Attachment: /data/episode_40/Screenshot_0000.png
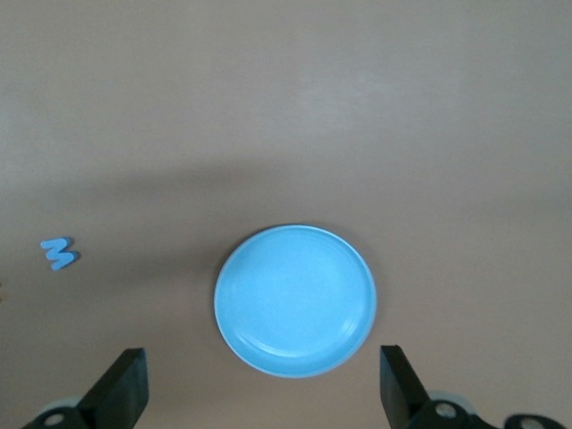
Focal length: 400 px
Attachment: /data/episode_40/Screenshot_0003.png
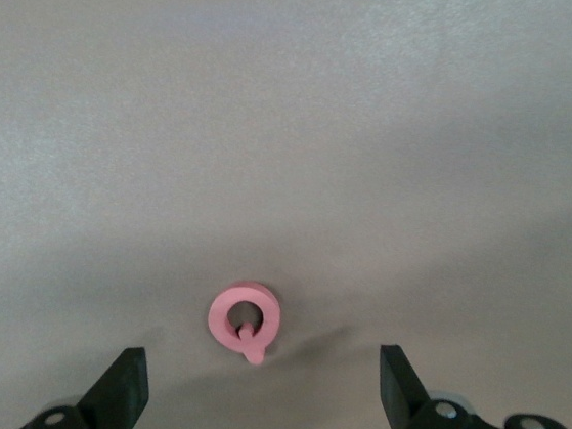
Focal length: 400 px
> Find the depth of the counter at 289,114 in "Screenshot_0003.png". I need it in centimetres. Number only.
17.8
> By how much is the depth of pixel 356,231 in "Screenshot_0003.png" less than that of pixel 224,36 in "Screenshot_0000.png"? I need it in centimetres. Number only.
26.4
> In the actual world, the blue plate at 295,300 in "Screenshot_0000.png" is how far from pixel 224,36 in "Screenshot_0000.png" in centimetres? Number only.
33.1
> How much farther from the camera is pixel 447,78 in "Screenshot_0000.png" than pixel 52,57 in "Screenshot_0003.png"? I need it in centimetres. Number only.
29.2
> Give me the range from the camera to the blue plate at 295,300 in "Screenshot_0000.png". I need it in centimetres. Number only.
50.9
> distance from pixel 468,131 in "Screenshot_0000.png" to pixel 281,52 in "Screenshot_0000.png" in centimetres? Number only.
24.5
